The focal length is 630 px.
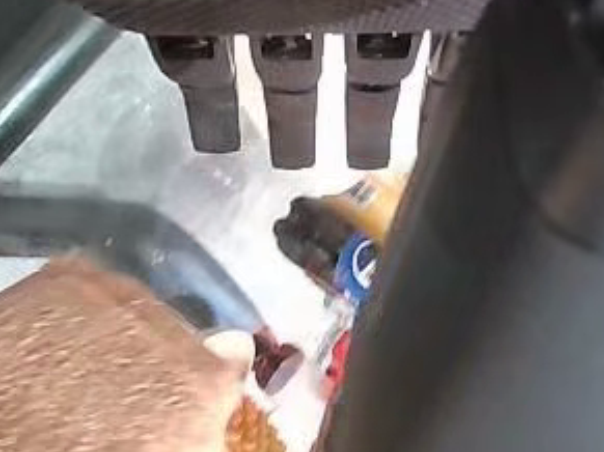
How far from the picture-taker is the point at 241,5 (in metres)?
0.08

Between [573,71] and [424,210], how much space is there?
0.067 ft

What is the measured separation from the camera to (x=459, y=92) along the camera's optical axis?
0.199 ft

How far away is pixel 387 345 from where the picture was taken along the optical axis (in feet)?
0.24

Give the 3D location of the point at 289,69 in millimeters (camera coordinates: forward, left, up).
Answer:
(159, 3, 40)

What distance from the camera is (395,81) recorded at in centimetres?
15.9

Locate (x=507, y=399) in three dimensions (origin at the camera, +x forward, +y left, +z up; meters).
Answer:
(0.064, -0.021, -0.017)

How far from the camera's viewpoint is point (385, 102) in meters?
0.17

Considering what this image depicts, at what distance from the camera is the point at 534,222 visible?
0.174 ft

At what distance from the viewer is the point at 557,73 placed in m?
0.05

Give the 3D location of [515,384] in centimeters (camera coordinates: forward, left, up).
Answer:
(6.2, -2.1, -1.6)

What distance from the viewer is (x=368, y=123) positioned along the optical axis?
0.18m

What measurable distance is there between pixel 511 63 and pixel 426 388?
0.04 m

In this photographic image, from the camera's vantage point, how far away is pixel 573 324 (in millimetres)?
57
